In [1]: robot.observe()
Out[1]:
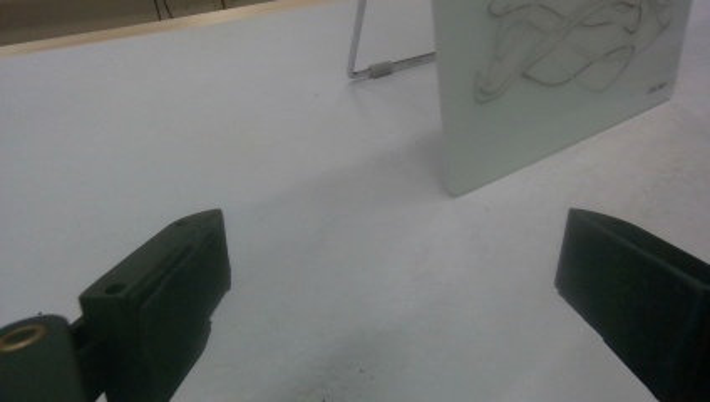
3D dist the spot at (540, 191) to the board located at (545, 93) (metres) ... 0.06
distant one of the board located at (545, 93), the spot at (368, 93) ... spot at (368, 93)
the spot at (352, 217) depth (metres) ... 0.19
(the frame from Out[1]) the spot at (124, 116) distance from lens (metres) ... 0.26
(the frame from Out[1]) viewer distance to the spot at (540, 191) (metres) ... 0.20
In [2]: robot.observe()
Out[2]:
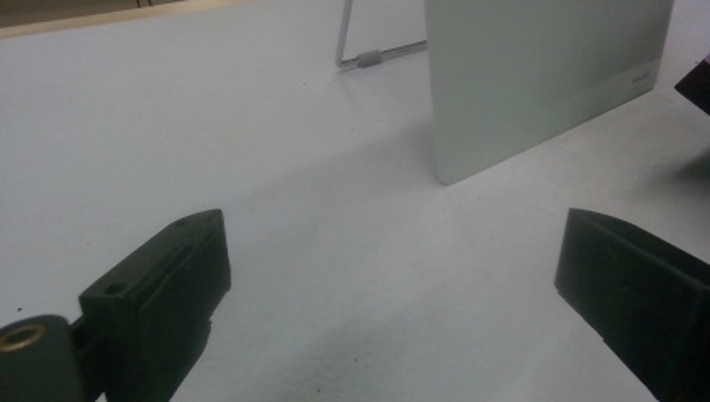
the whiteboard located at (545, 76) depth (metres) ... 0.21
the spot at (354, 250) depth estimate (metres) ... 0.17
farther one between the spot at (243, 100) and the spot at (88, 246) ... spot at (243, 100)
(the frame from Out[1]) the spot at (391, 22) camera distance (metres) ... 0.38
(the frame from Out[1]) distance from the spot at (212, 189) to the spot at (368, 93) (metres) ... 0.14
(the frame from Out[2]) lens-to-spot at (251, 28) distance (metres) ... 0.34
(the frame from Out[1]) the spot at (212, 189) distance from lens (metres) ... 0.20
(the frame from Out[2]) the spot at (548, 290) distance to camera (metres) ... 0.16
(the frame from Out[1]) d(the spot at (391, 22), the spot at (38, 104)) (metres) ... 0.31
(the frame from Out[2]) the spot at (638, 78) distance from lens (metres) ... 0.26
